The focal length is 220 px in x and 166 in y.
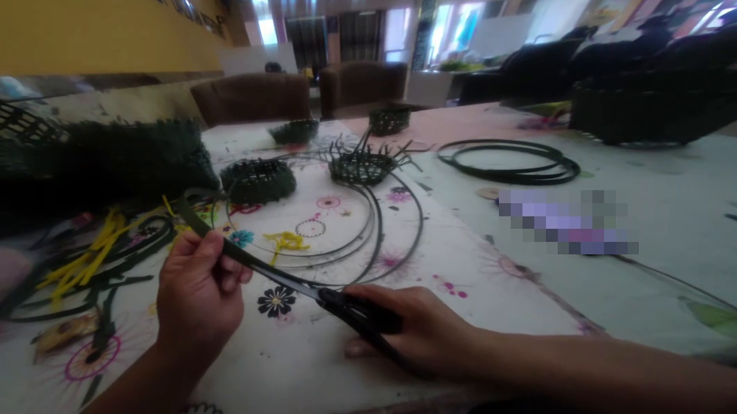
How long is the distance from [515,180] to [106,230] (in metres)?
0.894

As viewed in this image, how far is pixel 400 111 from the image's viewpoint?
0.811 meters

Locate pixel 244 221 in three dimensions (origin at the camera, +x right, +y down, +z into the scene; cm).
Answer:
(-25.7, 3.9, 40.4)

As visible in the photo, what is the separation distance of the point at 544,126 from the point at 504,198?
2.098ft

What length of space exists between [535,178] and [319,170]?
1.684 feet

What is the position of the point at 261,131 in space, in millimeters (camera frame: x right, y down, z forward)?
(-493, -468, 905)

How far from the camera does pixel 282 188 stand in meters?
0.451

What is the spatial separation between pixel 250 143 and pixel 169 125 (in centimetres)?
49.7

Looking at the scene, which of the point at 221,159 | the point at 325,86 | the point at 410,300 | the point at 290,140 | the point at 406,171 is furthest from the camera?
the point at 325,86

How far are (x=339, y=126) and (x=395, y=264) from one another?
89.7 cm

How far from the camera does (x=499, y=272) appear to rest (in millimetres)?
340

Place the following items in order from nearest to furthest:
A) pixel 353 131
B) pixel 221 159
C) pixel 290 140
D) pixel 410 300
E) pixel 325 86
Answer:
1. pixel 410 300
2. pixel 221 159
3. pixel 290 140
4. pixel 353 131
5. pixel 325 86

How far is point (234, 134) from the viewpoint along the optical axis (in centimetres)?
87.3

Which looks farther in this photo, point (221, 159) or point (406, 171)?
point (221, 159)

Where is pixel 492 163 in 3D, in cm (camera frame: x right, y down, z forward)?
(31.1, -15.4, 64.0)

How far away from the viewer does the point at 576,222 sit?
17.45 inches

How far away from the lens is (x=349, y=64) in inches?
55.28

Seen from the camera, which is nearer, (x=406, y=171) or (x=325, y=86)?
(x=406, y=171)

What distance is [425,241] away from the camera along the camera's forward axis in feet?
1.240

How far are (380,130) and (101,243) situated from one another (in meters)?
0.880

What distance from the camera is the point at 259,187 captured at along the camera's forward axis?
1.342 feet

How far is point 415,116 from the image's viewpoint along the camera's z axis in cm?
107.4

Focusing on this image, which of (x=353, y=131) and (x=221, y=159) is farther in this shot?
(x=353, y=131)
